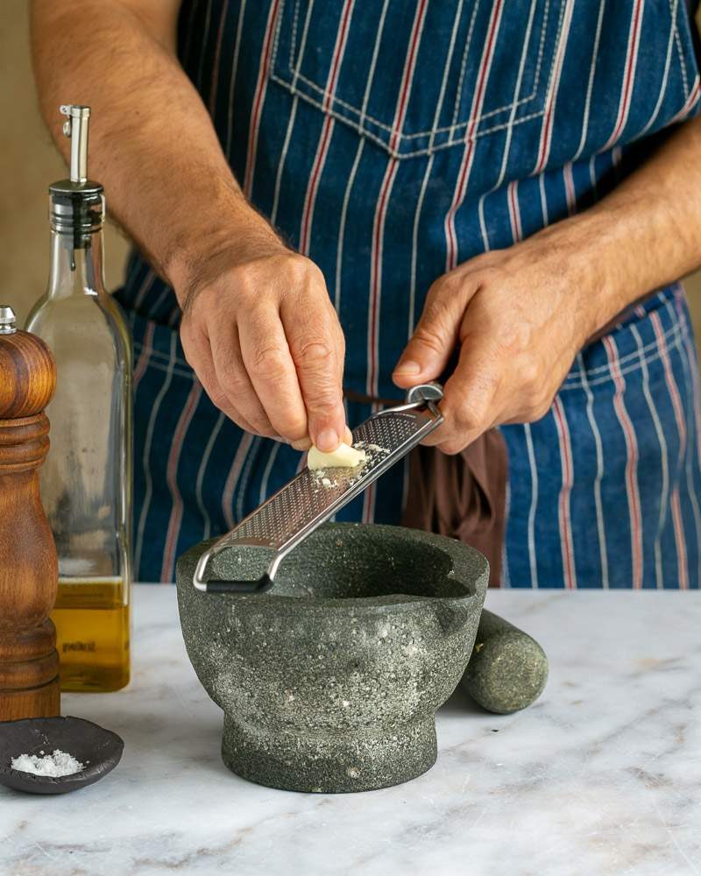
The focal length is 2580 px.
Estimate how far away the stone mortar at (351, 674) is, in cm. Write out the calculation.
Edges: (176, 594), (486, 594)
Real size ≈ 15.0 cm
Size in pixels = 486 − 176 = 310 px
Distance from the camera = focal length × real size / size in pixels = 2580 × 15.0 / 310 = 124.8 cm
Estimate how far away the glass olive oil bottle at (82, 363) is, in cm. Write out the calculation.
Edges: (63, 108), (111, 690)
Real size ≈ 30.7 cm
Size in pixels = √((111 − 63)² + (690 − 108)²) = 584 px
Distance from the camera = focal length × real size / size in pixels = 2580 × 30.7 / 584 = 135.6 cm
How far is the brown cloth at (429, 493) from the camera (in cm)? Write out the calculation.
Edges: (349, 392), (499, 587)
Real size ≈ 14.9 cm
Size in pixels = √((499 − 349)² + (587 − 392)²) = 246 px
Distance from the camera = focal length × real size / size in pixels = 2580 × 14.9 / 246 = 156.3 cm
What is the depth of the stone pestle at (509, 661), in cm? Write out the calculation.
Edges: (516, 626), (489, 713)
Real size ≈ 4.7 cm
Size in pixels = √((516 − 489)² + (713 − 626)²) = 91 px
Distance from the camera = focal length × real size / size in pixels = 2580 × 4.7 / 91 = 133.3 cm
